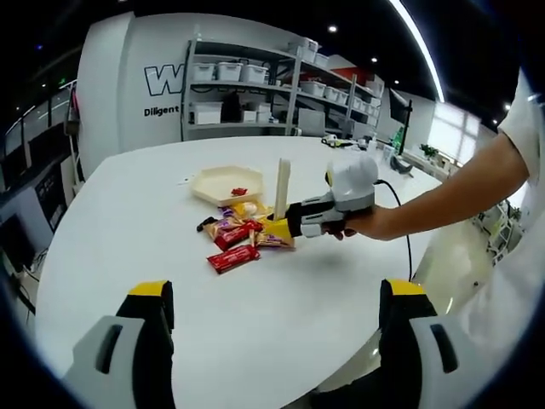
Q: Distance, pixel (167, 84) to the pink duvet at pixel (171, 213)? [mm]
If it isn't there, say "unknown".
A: unknown
Q: Of pixel (346, 314) and the beige hexagonal tray, which is a longer way from the camera? If it isn't there, say "unknown".
A: The beige hexagonal tray
Q: Find a white round table and give the pixel. If it isn't there, say "unknown".
A: (127, 221)
